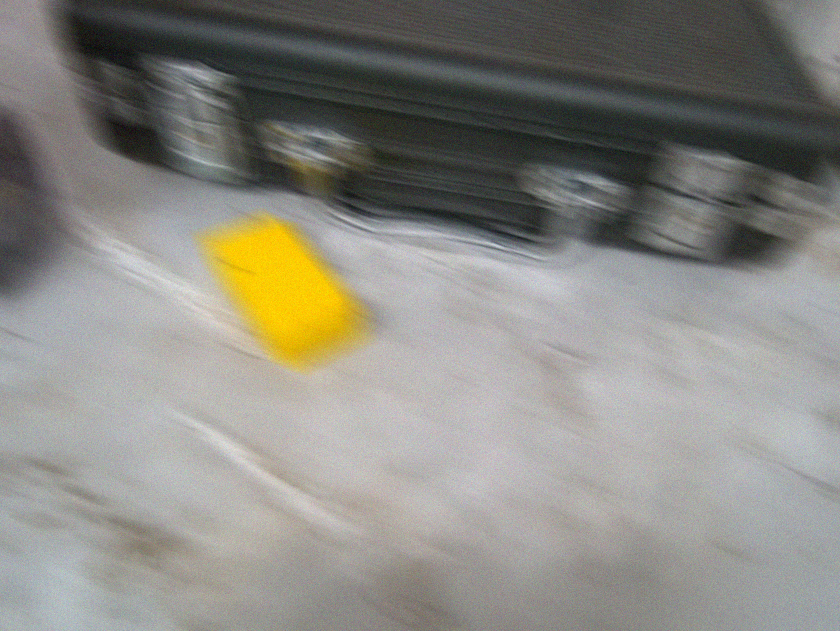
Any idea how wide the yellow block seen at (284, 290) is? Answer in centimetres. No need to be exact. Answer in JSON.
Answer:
{"estimate_cm": 3}
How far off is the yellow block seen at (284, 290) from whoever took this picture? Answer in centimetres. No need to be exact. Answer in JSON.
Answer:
{"estimate_cm": 20}
